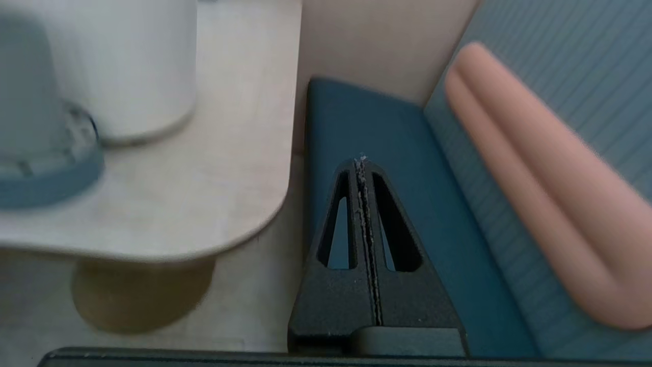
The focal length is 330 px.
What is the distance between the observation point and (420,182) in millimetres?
1096

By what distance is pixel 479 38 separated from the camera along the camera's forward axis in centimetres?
118.7

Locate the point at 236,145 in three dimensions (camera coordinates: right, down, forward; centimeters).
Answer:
(-12.9, -5.7, 47.2)

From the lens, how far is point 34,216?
311 millimetres

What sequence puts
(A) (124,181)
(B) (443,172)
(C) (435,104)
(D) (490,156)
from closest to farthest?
(A) (124,181) → (D) (490,156) → (B) (443,172) → (C) (435,104)

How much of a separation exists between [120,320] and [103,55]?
837 mm

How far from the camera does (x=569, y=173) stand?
72.0 cm

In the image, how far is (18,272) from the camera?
926mm

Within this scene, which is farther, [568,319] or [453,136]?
[453,136]

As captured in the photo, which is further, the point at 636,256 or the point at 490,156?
the point at 490,156

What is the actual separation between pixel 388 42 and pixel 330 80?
0.939 ft

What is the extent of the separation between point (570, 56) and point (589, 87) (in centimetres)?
11.3

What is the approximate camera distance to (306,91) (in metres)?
1.467

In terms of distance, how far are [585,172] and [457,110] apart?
548 millimetres

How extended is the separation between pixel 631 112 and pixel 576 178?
0.161 m

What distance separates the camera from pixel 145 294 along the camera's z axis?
96.9cm

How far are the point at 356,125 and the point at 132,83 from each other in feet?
3.083

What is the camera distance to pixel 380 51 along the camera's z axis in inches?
53.29

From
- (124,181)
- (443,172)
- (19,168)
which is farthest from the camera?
(443,172)

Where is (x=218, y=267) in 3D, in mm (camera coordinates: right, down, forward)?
(-367, 283, 1115)

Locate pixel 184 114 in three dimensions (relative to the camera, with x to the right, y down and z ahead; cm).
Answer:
(-19.6, -9.6, 45.3)

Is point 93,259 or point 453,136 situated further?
point 453,136

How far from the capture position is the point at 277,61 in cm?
69.6
